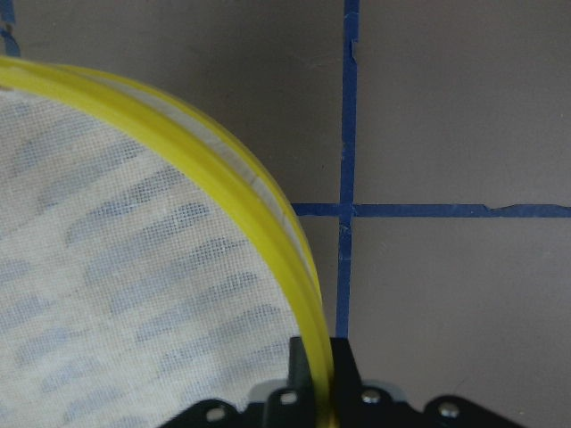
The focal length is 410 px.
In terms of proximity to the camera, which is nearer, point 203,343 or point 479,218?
point 203,343

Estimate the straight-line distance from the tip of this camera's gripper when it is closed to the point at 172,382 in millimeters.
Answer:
57

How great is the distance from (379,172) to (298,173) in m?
0.059

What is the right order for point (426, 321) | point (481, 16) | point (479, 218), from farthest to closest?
point (426, 321) → point (479, 218) → point (481, 16)

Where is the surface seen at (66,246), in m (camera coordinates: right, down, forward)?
(-0.079, 0.012, 0.149)

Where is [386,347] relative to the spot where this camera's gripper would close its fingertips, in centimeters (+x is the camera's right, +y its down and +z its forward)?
(7.0, 5.2, 18.2)

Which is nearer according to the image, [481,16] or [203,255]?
[203,255]

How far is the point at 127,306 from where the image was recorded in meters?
0.155

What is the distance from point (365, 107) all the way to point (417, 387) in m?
0.236

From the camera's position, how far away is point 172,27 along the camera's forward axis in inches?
11.14

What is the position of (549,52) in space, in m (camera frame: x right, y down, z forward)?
(0.177, -0.110, 0.279)

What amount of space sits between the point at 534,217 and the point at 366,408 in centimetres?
26.3

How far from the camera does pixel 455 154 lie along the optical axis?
299 millimetres

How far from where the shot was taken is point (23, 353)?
0.158 meters

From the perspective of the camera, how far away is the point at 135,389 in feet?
0.533

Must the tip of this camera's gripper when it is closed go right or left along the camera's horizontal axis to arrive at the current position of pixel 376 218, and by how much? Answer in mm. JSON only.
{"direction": "right", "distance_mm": 55}

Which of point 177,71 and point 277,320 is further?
point 177,71

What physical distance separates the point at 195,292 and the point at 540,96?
10.69 inches

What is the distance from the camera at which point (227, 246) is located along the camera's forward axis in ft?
0.481

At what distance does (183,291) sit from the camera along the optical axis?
15.3cm

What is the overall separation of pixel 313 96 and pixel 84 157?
7.34 inches

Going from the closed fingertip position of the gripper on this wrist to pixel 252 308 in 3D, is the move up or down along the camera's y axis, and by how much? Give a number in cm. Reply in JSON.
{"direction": "up", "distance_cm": 2.3}

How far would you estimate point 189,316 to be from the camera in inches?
6.12

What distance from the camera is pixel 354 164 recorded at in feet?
0.994

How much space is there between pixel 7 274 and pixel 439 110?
269 mm

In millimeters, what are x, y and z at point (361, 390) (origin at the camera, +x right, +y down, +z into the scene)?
(21, 50, 117)

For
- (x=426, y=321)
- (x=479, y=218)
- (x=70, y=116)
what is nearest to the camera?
(x=70, y=116)
